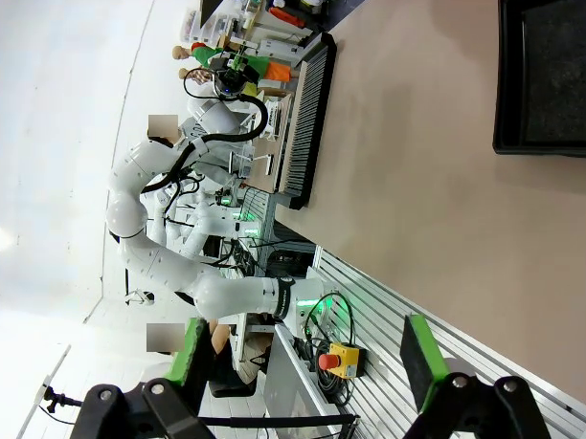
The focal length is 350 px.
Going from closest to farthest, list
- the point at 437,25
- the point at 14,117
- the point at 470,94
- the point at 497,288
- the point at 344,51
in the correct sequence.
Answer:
the point at 497,288
the point at 470,94
the point at 437,25
the point at 344,51
the point at 14,117

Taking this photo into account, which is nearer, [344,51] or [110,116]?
[344,51]

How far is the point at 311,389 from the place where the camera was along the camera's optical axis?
909mm

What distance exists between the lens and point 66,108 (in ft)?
14.022

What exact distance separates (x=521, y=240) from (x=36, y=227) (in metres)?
6.003

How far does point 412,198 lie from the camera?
18.27 inches

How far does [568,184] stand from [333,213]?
514 mm

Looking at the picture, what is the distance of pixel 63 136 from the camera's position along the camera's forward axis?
435.1 cm

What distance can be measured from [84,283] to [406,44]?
19.168 feet

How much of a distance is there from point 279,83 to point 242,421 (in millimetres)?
4208

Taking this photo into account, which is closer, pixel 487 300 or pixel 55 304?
pixel 487 300

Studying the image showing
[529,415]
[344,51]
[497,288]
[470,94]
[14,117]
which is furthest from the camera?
[14,117]

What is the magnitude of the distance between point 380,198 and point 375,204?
0.58 inches

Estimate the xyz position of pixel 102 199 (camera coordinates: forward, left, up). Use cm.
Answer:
(478.5, 295.4, 32.5)

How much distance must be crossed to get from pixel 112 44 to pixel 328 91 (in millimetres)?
5075

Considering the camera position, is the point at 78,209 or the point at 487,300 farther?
the point at 78,209

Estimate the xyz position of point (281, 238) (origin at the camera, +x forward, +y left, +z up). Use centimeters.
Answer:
(220.3, 7.1, -12.3)

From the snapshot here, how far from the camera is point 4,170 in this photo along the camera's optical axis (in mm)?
4050

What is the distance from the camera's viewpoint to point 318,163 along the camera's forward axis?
33.75 inches

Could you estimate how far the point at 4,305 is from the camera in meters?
3.679

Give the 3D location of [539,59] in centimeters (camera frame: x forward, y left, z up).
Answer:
(24.9, -24.1, 15.9)

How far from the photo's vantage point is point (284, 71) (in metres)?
3.734

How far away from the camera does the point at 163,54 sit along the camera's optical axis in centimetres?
463.4
